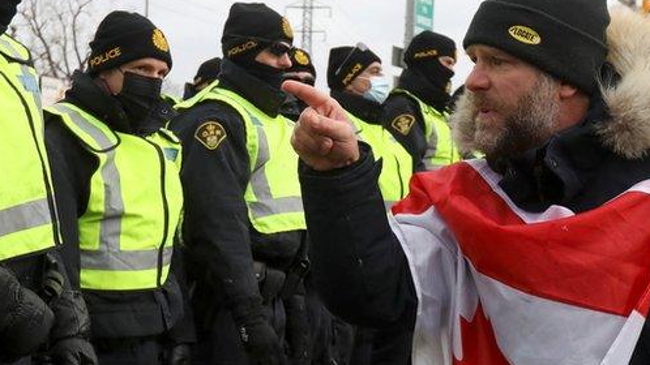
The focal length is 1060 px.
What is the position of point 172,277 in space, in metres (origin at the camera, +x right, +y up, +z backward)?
(-0.55, -0.34, -3.79)

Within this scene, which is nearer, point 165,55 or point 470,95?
point 470,95

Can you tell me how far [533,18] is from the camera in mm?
2427

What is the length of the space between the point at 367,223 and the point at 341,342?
3.16 meters

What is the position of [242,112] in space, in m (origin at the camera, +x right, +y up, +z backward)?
(-0.35, 0.30, -4.48)

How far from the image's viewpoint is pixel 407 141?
6.48m

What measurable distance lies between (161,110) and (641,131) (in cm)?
217

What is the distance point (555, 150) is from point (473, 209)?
0.76 ft

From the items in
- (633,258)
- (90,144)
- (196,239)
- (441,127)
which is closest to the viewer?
(633,258)

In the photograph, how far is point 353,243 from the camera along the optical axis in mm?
2337

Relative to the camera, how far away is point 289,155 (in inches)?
185

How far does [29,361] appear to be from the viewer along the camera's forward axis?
291 cm

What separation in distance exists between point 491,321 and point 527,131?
1.44 feet

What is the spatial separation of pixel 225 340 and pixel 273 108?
3.51 ft

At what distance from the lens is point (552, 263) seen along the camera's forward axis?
2286 millimetres

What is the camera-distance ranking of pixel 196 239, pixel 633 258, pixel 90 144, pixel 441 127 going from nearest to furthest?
pixel 633 258 → pixel 90 144 → pixel 196 239 → pixel 441 127

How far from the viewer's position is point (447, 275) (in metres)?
2.57

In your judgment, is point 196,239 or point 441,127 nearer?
point 196,239

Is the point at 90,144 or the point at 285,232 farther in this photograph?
the point at 285,232

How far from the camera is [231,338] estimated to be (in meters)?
4.26

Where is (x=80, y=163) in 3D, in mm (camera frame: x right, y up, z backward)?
(-824, 65, -3513)

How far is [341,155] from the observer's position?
7.56 ft

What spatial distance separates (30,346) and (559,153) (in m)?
1.36
